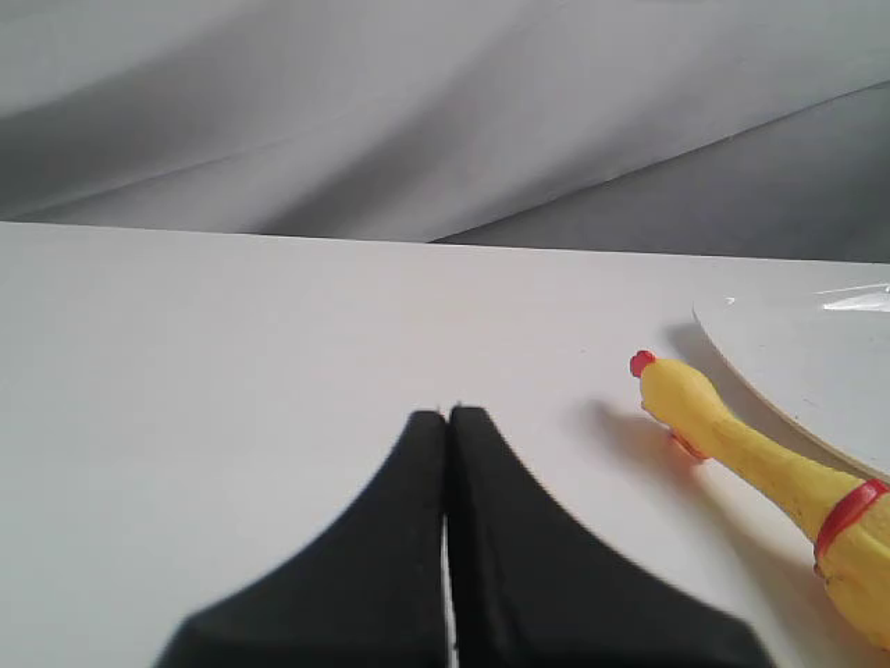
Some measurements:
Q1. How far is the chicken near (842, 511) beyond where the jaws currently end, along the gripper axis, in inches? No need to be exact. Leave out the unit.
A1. 5

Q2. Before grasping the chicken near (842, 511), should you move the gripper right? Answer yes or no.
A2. yes

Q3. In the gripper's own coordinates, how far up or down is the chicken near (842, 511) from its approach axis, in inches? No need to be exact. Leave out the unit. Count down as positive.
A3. 4

